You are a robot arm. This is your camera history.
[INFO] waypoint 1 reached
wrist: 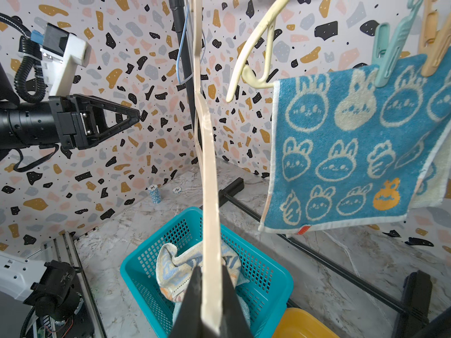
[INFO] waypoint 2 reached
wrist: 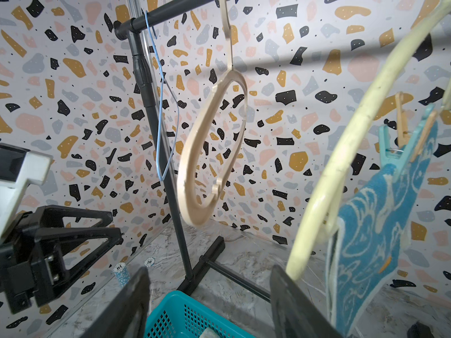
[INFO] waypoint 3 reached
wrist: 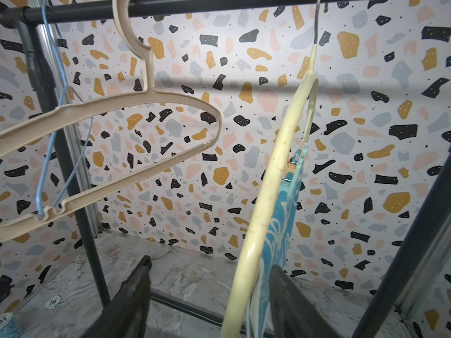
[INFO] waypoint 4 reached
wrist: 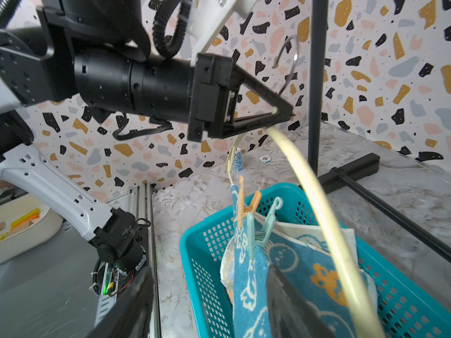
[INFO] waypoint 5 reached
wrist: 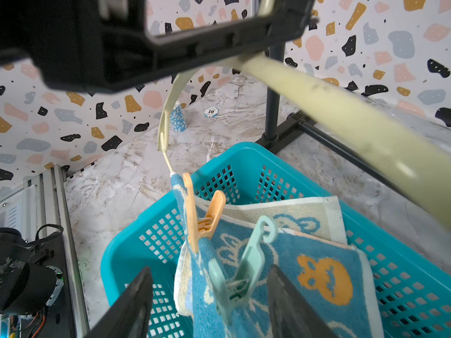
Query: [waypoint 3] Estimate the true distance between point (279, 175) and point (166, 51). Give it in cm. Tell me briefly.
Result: 57.8 cm
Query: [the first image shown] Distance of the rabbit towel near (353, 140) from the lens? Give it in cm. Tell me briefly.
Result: 26.0 cm or so.
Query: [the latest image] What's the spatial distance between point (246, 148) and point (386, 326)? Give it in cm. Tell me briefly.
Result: Approximately 26.2 cm.
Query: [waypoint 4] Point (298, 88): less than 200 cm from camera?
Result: yes
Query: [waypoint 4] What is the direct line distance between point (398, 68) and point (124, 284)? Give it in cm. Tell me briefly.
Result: It comes to 83.4 cm.
